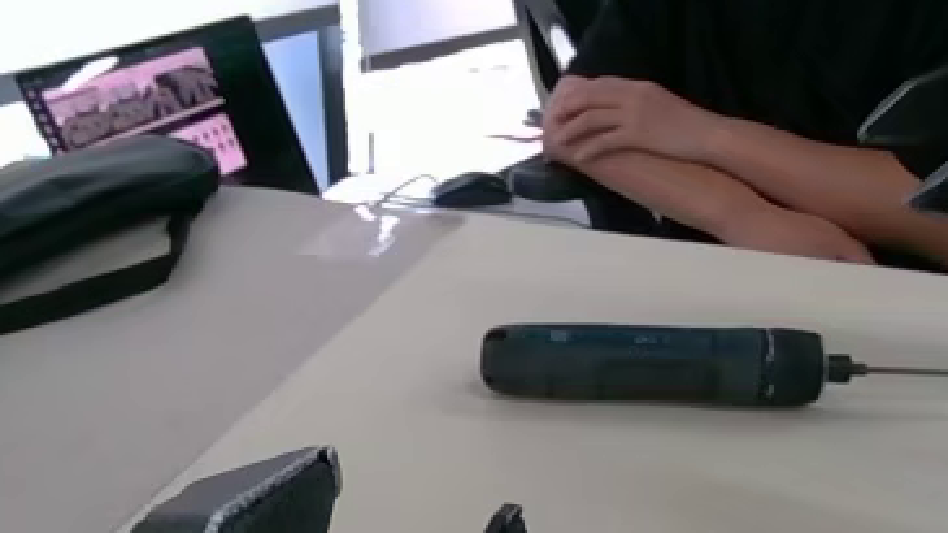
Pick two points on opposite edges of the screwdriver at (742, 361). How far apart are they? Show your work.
True size ≈ 3.8 cm
Edge pixels: (742, 404), (743, 328)
Size in pixels = √((743 − 742)² + (404 − 328)²) = 76 px
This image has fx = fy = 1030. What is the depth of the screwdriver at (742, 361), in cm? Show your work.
Depth = focal length × true size / size in pixels = 1030 × 3.8 / 76 = 51.5 cm
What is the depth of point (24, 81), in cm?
90.0
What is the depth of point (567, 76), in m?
1.057
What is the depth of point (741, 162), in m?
0.936
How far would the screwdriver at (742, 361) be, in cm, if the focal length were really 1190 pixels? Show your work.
Depth = focal length × true size / size in pixels = 1190 × 3.8 / 76 = 59.5 cm
